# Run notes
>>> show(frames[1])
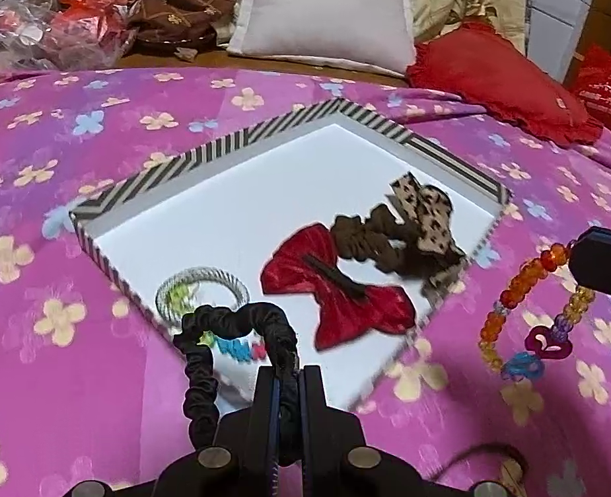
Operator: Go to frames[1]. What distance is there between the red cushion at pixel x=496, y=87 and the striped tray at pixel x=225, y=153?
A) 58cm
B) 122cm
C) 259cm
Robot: A
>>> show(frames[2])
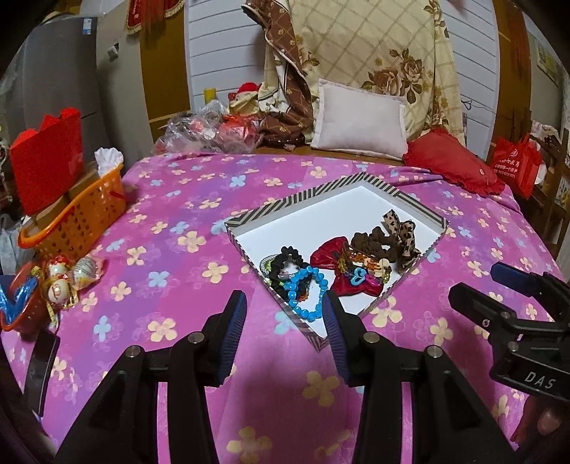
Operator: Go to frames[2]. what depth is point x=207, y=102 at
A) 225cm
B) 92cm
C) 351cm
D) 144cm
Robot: B
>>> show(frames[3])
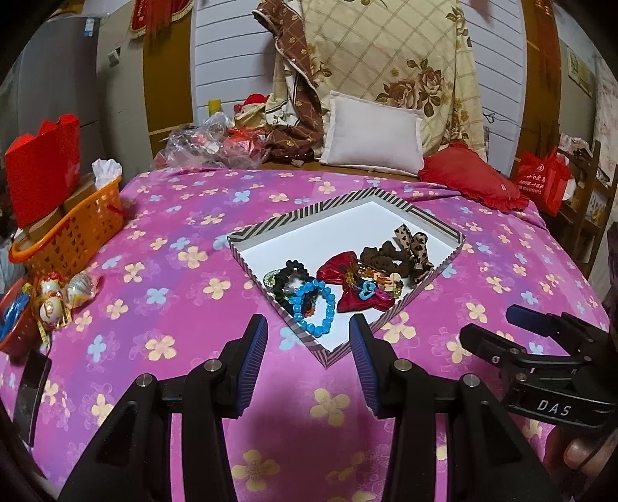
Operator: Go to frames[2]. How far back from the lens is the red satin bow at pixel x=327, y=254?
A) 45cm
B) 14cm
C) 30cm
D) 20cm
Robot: C
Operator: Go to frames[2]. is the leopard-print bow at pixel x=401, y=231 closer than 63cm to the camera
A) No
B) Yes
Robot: B
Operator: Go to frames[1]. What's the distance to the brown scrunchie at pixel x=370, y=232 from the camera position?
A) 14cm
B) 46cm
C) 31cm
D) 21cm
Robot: C
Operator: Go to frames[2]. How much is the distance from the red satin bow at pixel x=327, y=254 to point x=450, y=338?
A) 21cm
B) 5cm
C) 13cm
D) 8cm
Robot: A
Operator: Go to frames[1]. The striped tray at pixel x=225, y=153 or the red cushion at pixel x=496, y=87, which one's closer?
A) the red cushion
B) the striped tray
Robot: B
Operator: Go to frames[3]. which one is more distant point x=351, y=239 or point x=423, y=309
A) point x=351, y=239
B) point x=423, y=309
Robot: A
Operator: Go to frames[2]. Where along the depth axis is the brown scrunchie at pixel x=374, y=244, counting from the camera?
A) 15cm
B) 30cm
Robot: B
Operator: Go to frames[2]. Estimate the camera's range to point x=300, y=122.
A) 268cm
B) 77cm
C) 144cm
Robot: B
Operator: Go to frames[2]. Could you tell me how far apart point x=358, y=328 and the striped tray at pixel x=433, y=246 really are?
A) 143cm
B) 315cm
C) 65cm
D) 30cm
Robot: D
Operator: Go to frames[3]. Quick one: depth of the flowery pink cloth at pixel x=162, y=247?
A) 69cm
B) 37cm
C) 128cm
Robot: B
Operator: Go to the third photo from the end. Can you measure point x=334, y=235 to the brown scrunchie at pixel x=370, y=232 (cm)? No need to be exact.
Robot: 3cm
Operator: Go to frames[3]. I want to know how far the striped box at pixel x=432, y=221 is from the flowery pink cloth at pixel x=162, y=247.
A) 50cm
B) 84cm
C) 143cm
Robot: A
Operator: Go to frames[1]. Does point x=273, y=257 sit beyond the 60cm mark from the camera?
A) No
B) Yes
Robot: A
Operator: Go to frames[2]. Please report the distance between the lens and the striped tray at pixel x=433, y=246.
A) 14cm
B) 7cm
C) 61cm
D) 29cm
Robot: D
